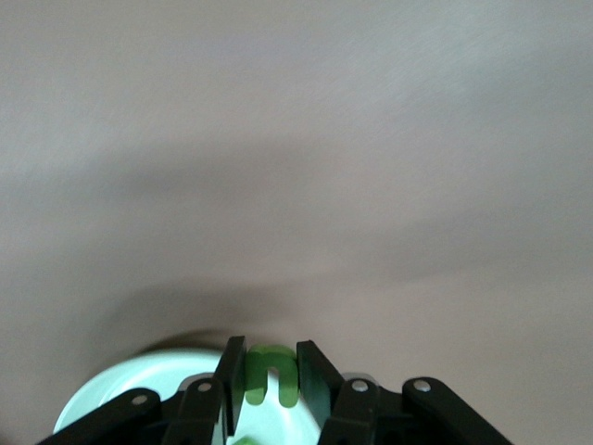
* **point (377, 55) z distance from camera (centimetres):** 21.4
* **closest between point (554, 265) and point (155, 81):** point (155, 81)
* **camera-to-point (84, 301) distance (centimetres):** 25.5
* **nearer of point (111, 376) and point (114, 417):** point (114, 417)
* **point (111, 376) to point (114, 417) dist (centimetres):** 17.9
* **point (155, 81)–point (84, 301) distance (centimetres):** 16.2
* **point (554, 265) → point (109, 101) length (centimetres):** 31.9
